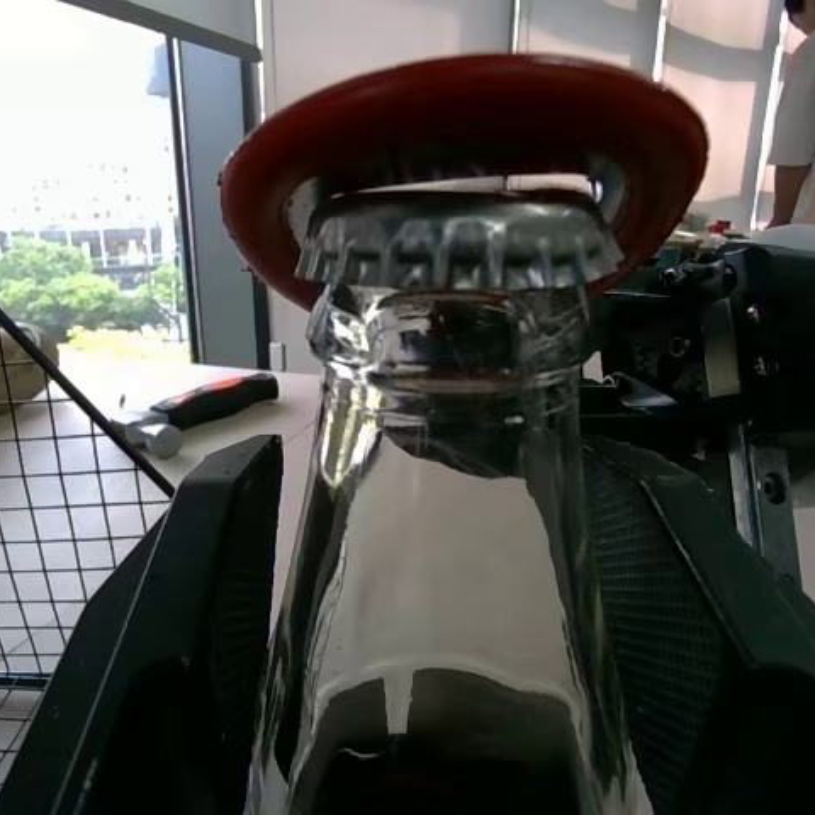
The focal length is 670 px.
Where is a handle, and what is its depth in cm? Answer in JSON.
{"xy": [500, 114], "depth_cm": 5.9}
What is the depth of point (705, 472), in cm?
14.8
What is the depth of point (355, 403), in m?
0.075
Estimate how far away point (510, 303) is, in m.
0.069
